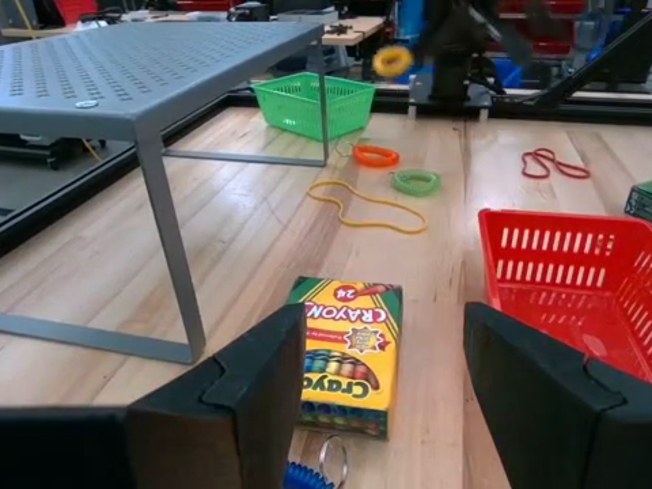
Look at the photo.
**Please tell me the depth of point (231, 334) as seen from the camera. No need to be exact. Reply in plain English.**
Approximately 12in.

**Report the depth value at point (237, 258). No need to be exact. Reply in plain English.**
Approximately 15in.

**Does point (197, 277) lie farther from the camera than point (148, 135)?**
yes

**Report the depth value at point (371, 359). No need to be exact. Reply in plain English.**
Roughly 9in from the viewpoint.

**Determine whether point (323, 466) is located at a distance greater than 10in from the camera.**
no

